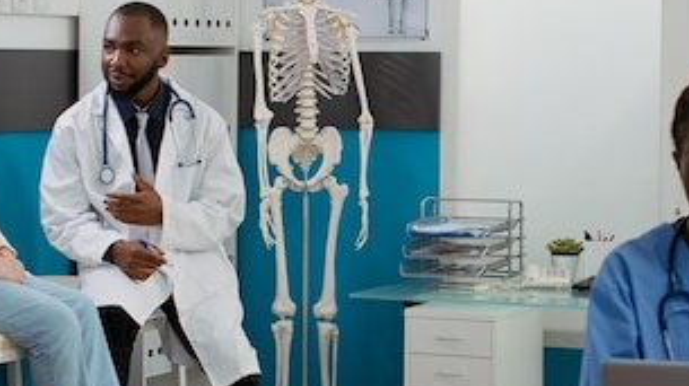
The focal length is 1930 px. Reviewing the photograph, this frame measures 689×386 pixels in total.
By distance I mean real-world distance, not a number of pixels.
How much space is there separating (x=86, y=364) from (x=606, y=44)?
201cm

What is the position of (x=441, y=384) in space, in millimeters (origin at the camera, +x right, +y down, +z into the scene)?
(274, 542, 5455)

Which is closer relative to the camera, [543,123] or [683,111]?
[683,111]

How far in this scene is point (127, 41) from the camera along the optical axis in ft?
17.9

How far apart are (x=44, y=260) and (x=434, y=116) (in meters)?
1.30

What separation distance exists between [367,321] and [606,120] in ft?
3.31

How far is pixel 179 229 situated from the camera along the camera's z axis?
5425 mm

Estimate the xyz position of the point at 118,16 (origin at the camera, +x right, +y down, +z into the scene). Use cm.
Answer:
(-64, -50, 549)

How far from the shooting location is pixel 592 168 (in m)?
5.97

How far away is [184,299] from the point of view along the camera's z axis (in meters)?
5.41

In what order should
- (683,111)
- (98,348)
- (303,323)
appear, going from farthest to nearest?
(303,323), (98,348), (683,111)

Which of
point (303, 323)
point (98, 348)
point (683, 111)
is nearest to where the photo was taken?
point (683, 111)

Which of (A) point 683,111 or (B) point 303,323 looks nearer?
(A) point 683,111

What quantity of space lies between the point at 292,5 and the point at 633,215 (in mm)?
1224

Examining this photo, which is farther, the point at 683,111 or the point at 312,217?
the point at 312,217

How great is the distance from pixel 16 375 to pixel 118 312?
0.39 m

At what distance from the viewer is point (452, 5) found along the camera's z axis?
239 inches

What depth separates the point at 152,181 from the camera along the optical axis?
18.0ft

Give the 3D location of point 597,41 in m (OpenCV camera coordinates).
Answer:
(0.78, -0.47, 5.98)

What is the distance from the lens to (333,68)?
587cm

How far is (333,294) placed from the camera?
5792 millimetres

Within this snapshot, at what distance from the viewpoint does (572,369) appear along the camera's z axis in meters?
5.92

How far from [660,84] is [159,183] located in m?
1.53
